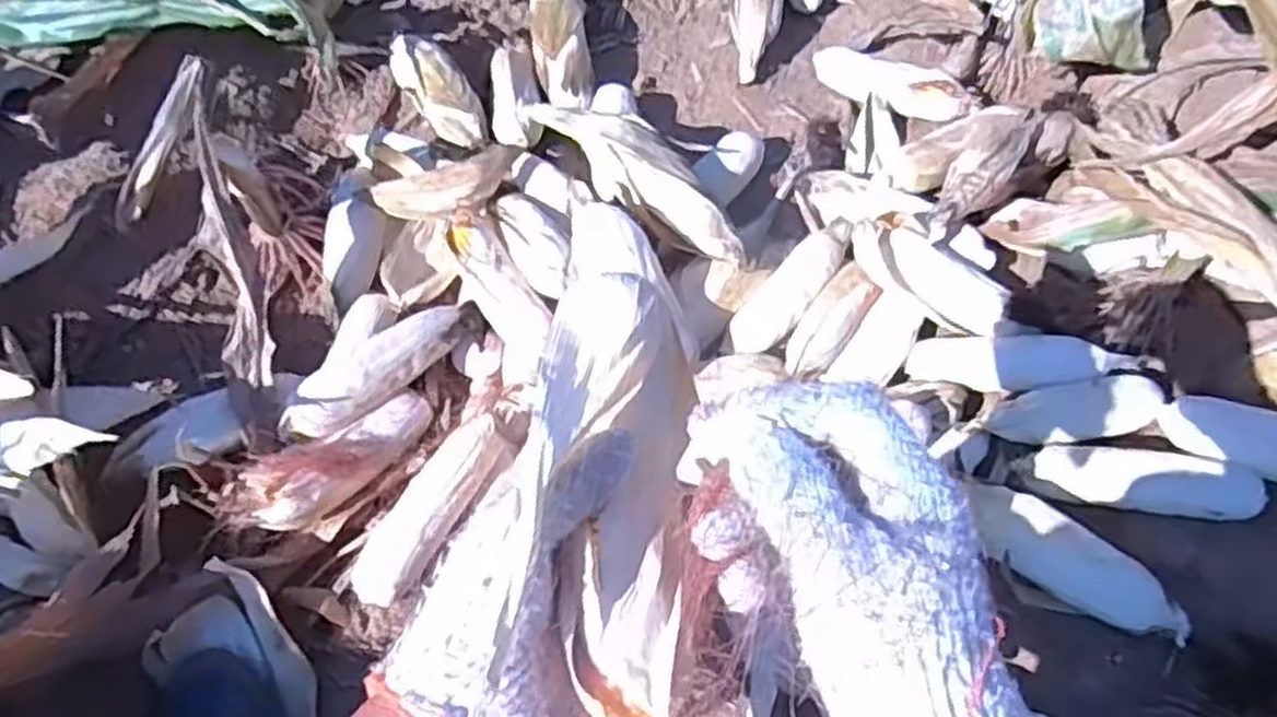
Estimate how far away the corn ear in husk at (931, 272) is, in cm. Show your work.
Endpoints: (854, 228), (1005, 322)
Real size: about 17.9 cm
Size in the image = sqrt((1005 - 854)^2 + (322 - 228)^2) = 178 px
Focal length: about 870 px
Distance = focal length * real size / size in the image = 870 * 17.9 / 178 = 87.5 cm
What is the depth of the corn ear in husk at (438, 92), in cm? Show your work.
Endpoints: (397, 36), (482, 146)
Real size: about 16.4 cm
Size in the image = sqrt((482 - 397)^2 + (146 - 36)^2) = 139 px
Distance = focal length * real size / size in the image = 870 * 16.4 / 139 = 102.6 cm
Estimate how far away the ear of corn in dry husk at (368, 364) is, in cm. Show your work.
Endpoints: (283, 428), (475, 309)
Real size: about 21.4 cm
Size in the image = sqrt((475 - 283)^2 + (428 - 309)^2) = 226 px
Distance = focal length * real size / size in the image = 870 * 21.4 / 226 = 82.4 cm
